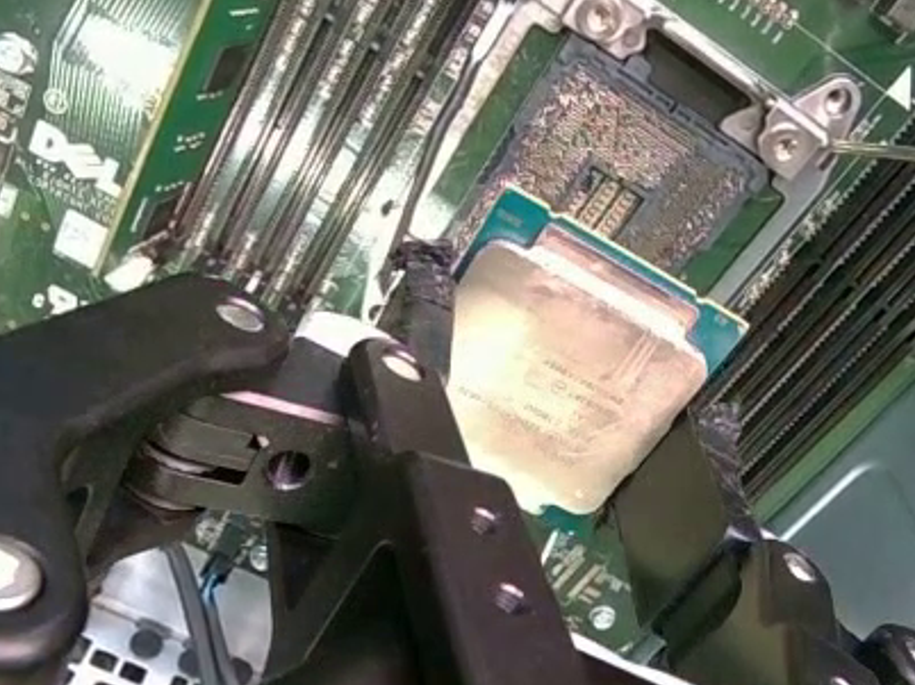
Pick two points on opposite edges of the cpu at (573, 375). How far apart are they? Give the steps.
Actual size: about 4.1 cm
Edge pixels: (456, 303), (665, 432)
Size in the image = sqrt((665 - 456)^2 + (432 - 303)^2) = 246 px
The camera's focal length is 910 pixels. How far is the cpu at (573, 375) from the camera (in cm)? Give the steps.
Distance from the camera = focal length * actual size / size in the image = 910 * 4.1 / 246 = 15.2 cm
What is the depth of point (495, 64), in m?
0.181
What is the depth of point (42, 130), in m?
0.195
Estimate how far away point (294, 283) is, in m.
0.209
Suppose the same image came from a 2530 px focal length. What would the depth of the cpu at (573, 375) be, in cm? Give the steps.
Distance from the camera = focal length * actual size / size in the image = 2530 * 4.1 / 246 = 42.2 cm
